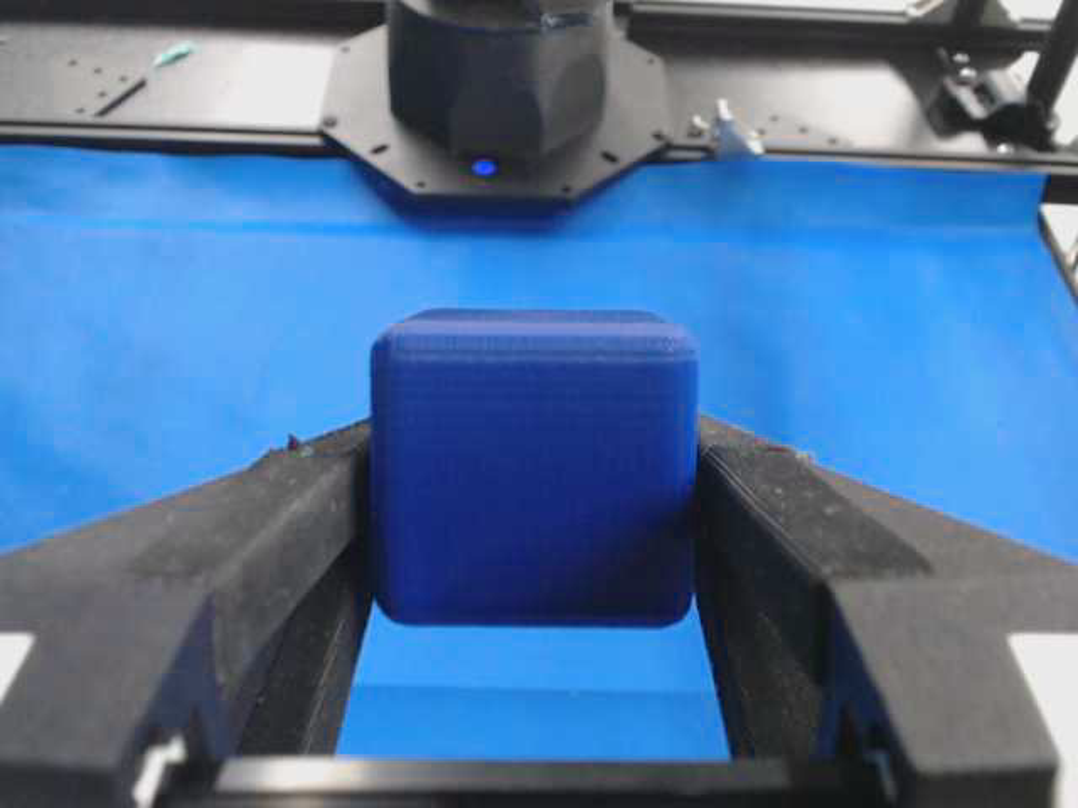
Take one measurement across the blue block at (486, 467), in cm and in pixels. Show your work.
Actual span: about 4.2 cm
Endpoints: (371, 467), (694, 467)
Span in the image = 694 - 371 = 323 px
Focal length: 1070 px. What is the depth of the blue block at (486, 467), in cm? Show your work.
Distance from the camera = focal length * actual span / span in the image = 1070 * 4.2 / 323 = 13.9 cm
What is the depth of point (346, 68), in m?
0.633
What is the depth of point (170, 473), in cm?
46.2
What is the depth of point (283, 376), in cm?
50.3
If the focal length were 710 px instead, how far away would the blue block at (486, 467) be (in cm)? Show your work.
Distance from the camera = focal length * actual span / span in the image = 710 * 4.2 / 323 = 9.2 cm
